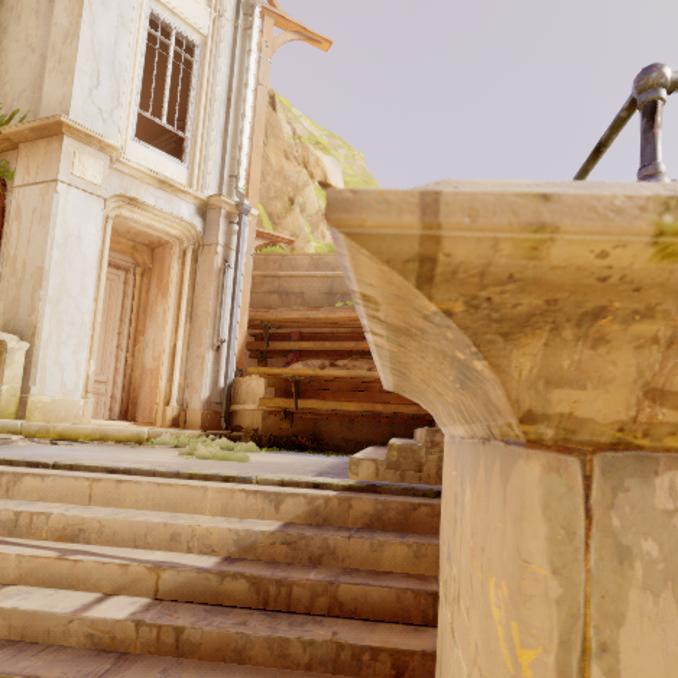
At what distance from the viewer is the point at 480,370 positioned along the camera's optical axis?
0.64 m

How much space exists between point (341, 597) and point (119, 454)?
3218 millimetres

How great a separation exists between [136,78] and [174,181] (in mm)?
1806

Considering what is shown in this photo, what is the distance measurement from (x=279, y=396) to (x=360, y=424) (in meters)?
1.42

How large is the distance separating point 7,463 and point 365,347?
6917mm

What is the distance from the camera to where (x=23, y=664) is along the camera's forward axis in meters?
2.06

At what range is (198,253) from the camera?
9.52 m

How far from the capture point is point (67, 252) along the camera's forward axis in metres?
7.41

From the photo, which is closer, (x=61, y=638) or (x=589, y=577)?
(x=589, y=577)

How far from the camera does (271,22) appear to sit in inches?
454

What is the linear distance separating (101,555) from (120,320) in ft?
29.4

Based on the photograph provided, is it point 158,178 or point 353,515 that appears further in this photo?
point 158,178

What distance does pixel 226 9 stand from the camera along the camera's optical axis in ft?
34.1

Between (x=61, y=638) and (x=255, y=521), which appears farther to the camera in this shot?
(x=255, y=521)

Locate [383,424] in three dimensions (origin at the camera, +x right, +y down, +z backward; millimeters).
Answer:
(695, 1326, -6936)

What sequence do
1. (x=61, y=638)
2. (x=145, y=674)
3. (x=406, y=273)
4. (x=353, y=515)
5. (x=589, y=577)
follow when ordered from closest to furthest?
(x=406, y=273) < (x=589, y=577) < (x=145, y=674) < (x=61, y=638) < (x=353, y=515)

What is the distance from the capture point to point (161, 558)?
2.70 m

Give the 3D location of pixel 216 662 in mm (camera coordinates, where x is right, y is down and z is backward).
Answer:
(-597, 1581, -2130)

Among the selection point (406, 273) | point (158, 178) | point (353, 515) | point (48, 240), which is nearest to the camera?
point (406, 273)

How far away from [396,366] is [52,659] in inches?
89.8

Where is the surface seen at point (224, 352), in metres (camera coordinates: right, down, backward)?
(-2.22, 0.30, -9.25)

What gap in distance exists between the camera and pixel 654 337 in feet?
1.70

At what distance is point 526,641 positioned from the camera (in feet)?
1.86
